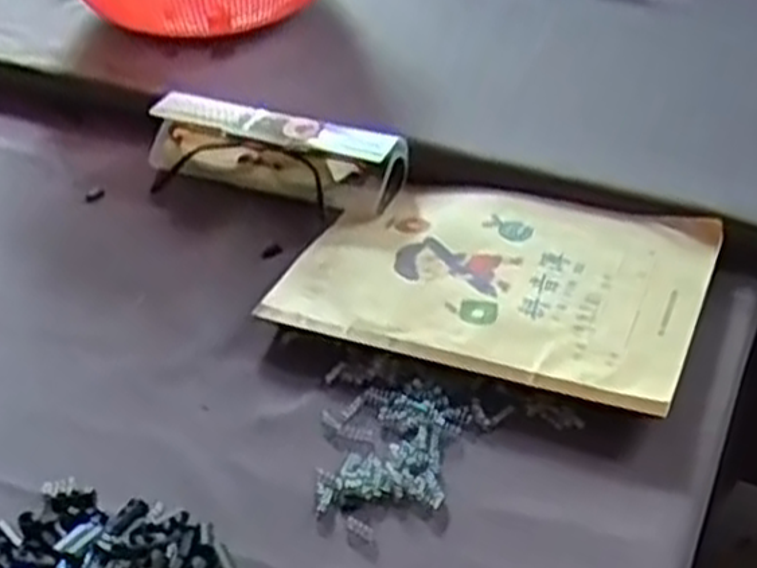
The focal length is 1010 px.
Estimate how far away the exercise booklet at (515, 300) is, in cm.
52.0
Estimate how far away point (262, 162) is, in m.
0.564
